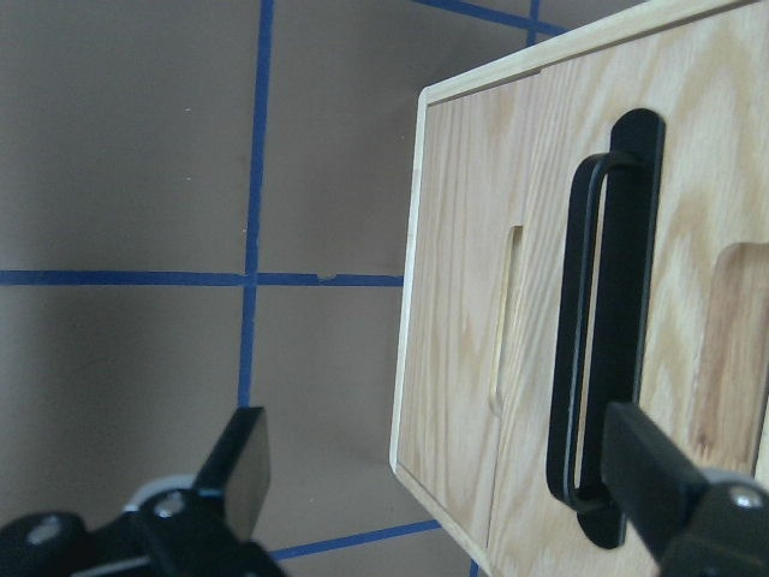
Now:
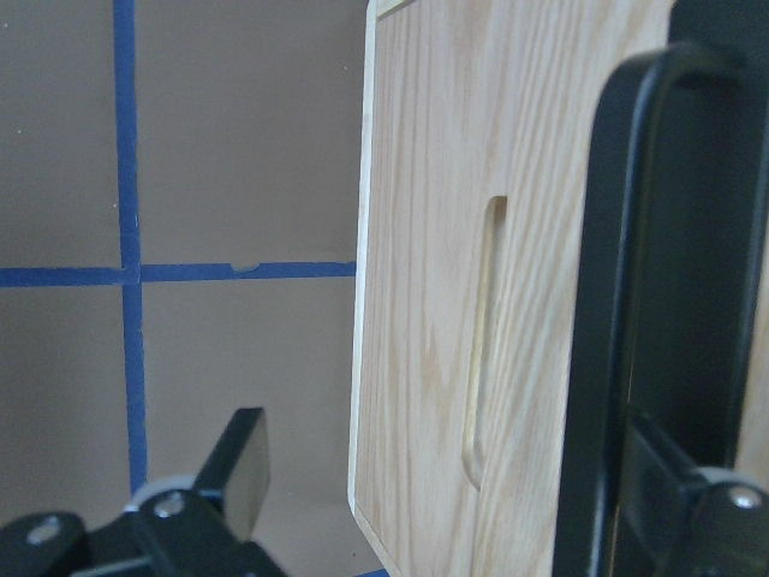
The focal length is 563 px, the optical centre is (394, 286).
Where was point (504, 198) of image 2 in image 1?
[520, 227]
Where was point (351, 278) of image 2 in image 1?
[399, 287]
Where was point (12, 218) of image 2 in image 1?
[177, 236]
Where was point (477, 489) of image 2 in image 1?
[499, 418]
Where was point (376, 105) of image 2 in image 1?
[424, 164]
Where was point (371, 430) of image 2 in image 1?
[414, 400]
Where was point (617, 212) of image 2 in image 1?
[585, 233]
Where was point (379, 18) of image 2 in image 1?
[429, 105]
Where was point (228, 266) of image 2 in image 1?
[316, 276]
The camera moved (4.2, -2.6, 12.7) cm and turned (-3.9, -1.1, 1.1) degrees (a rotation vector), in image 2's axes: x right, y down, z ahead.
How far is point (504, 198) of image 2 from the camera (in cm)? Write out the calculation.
Match in image 1: (520, 227)
Lens distortion: small
With the camera's turn undone = (520, 227) rotated by (3.9, 1.1, -1.1) degrees = (531, 185)
Disparity in x = 531 - 504 = 27 px
Pixels from centre = 531 - 394 = 137 px
Depth = (focal length × move right - pixels from centre × move ahead) / disparity = (563 × 4.2 - 137 × 12.7) / 27 = (2364.6 - 1739.9) / 27 = 624.7 / 27 = 23.1 cm
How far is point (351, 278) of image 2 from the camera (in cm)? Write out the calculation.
Match in image 1: (399, 287)
Lens distortion: small
With the camera's turn undone = (399, 287) rotated by (3.9, 1.1, -1.1) degrees = (409, 248)
Disparity in x = 409 - 351 = 58 px
Pixels from centre = 409 - 394 = 15 px
Depth = (focal length × move right - pixels from centre × move ahead) / disparity = (563 × 4.2 - 15 × 12.7) / 58 = (2364.6 - 190.5) / 58 = 2174.1 / 58 = 37.5 cm
